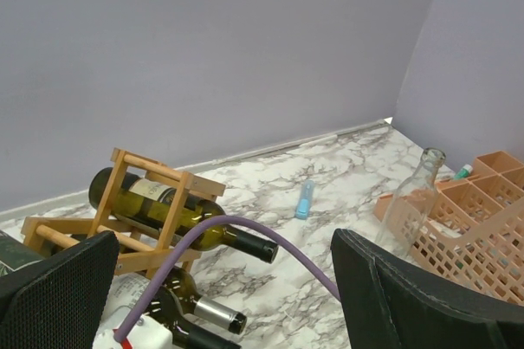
Which sideways direction should the gripper take to stay clear of the white label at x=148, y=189? Answer: right
Down or up: in the picture, where is the white label compared with the dark bottle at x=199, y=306? Answer: up
quick check: gripper to the left of the dark bottle? Answer: No.
